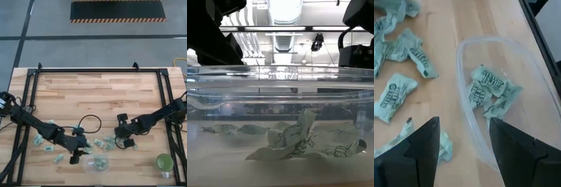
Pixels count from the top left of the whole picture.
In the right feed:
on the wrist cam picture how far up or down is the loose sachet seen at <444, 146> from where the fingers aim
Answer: down 5.0 cm
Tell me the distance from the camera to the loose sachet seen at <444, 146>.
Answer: approx. 16.8 cm
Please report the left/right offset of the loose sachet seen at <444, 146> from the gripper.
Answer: left 1.6 cm
